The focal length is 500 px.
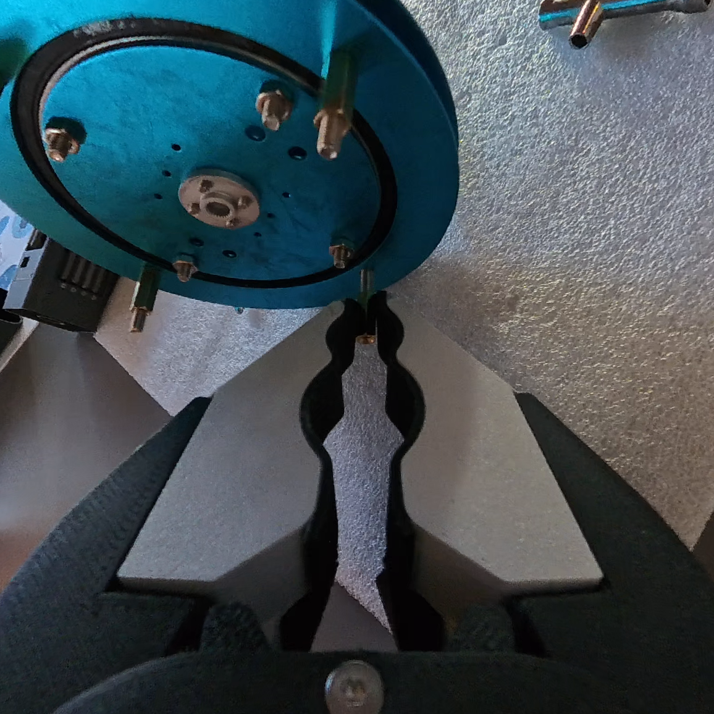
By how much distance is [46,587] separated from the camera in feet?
0.22

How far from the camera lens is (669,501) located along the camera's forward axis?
4.08 inches

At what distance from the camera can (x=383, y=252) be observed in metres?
0.14

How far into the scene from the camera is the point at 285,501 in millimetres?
76

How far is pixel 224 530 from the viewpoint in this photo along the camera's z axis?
72mm

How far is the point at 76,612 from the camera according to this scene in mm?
63

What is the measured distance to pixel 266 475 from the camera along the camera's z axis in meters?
0.08

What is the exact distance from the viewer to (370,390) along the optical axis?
0.515ft

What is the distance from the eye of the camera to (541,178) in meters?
0.14
